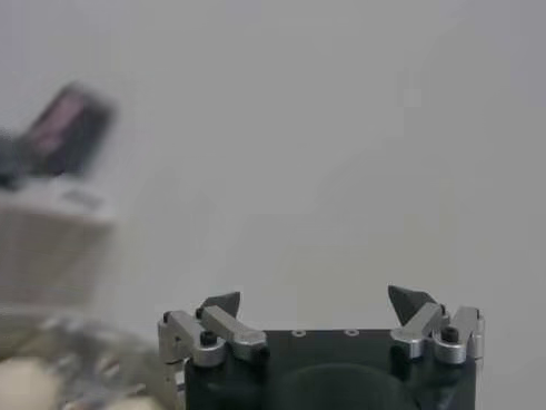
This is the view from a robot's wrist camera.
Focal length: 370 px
Which of point (416, 57) and point (40, 148) is the camera farther from? -> point (40, 148)
How far away does point (204, 54) sit from the point where this was shot? Measure in inches. Round it. Leave out the unit. -> 38
What depth would a depth sensor at the camera report for point (91, 116)? Measure in inches. Round it. Leave out the unit. -> 44
If you measured straight from point (416, 57) to point (106, 323) with a ruler, what would you get? Measure in inches. Round it. Leave out the unit. -> 33
For this image, determine the depth of point (283, 220). Measure in inches. Round it. Leave out the unit. -> 26
What distance separates point (106, 323) from the camera? Measure in inches. Round it. Leave out the unit. -> 33
